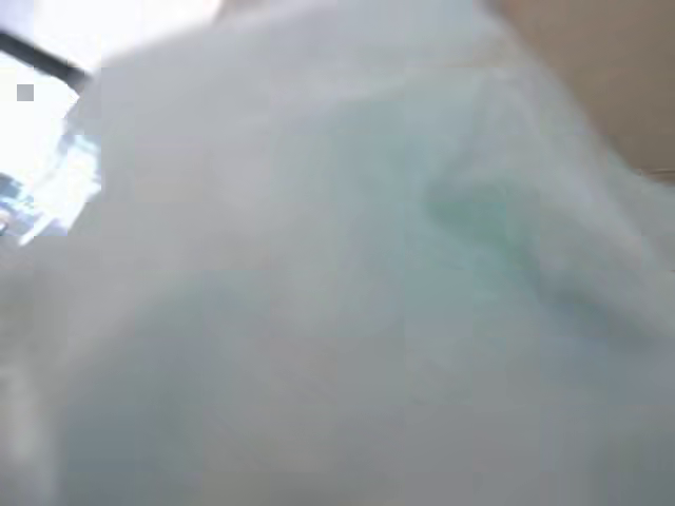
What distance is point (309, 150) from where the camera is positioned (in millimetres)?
73

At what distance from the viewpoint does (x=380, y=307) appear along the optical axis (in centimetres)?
6.1

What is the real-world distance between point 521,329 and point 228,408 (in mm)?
45

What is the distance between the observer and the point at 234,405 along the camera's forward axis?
0.06m

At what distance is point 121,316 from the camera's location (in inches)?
2.94

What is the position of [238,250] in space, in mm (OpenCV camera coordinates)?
(-15, 0, 69)

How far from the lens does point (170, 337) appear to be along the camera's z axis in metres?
0.07

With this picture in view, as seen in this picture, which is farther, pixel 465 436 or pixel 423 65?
pixel 423 65

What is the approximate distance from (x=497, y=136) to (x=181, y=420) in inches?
2.59

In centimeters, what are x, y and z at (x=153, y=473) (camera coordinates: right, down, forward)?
(-2.6, 3.3, 6.0)

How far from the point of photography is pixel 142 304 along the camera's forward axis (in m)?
0.07

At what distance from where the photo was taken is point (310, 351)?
0.198 ft

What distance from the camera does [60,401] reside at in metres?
0.07

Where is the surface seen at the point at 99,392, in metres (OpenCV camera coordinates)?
(-0.039, 0.024, 0.069)

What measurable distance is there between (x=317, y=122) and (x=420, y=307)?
0.04 m

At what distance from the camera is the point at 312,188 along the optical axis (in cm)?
7.0

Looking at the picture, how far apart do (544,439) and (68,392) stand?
7.5 centimetres

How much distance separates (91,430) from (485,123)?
0.264 ft

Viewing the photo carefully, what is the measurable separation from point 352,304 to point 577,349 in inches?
1.22

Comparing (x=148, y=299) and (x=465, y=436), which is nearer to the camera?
(x=465, y=436)
